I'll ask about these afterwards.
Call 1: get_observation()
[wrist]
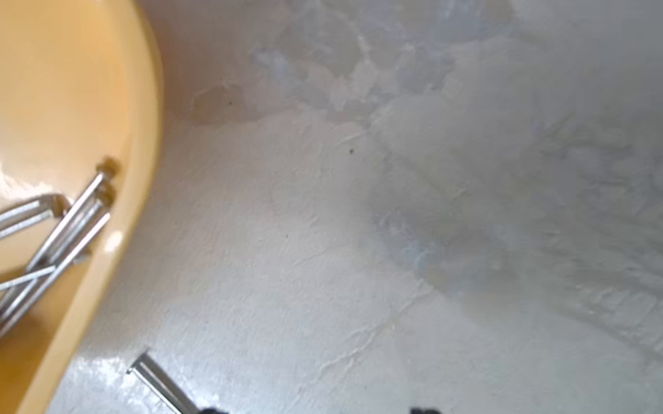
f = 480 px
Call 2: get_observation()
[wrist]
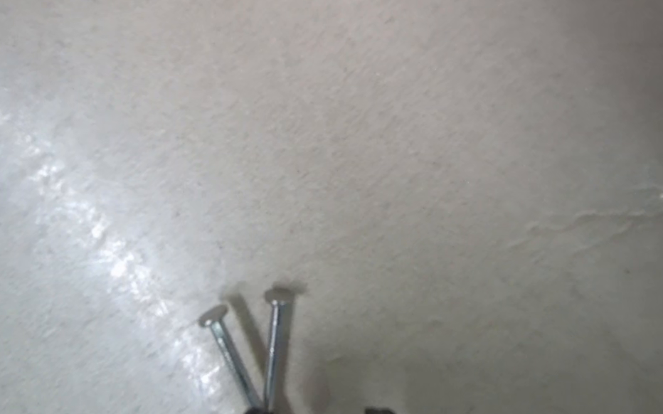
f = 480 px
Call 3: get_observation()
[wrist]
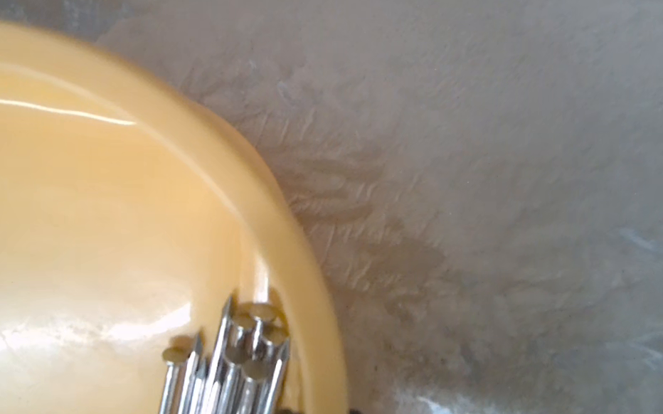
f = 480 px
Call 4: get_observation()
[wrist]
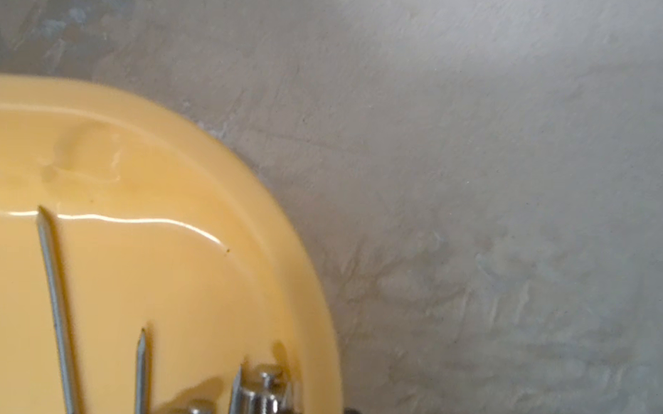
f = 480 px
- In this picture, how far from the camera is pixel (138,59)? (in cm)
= 15.0
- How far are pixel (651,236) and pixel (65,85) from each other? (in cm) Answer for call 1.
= 21.2
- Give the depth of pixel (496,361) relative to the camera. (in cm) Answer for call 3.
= 12.3
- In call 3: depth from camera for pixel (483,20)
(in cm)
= 11.8
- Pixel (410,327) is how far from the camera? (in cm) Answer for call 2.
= 11.6
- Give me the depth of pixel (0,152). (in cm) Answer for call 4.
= 11.6
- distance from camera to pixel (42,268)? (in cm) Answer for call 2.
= 11.5
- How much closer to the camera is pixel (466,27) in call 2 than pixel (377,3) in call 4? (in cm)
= 3.0
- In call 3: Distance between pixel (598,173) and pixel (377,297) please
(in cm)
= 6.1
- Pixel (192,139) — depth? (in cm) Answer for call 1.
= 17.3
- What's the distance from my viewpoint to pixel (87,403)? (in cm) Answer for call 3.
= 13.6
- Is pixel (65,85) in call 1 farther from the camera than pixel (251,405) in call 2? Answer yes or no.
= Yes
